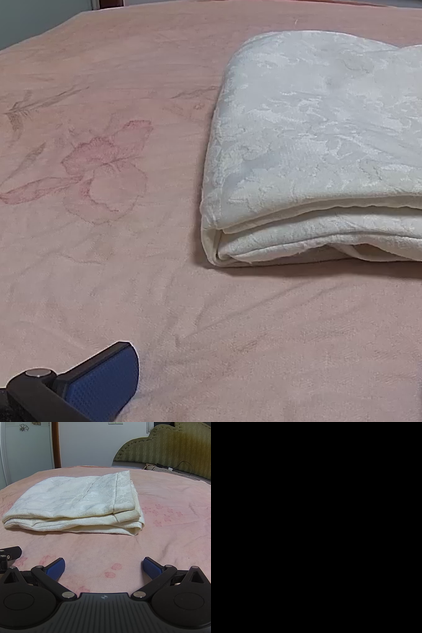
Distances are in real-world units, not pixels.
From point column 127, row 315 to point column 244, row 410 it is 0.055 m.
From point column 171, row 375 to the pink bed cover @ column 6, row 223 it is 0.121 m.
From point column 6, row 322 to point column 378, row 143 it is 0.160 m.
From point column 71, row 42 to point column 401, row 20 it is 0.424 m.
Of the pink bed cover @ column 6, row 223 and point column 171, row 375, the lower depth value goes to point column 171, row 375.
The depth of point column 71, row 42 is 0.502 m.
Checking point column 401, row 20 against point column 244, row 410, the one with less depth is point column 244, row 410.
